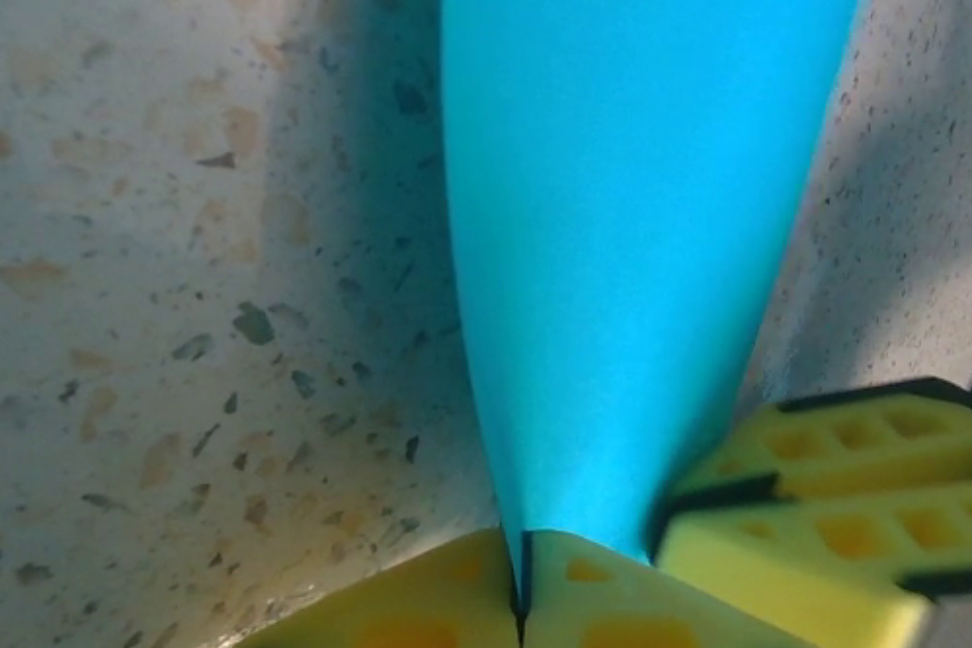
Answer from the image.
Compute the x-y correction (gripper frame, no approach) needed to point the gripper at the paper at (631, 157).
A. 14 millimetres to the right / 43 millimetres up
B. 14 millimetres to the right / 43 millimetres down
A
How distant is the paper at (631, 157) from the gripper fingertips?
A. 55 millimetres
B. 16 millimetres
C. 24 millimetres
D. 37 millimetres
A
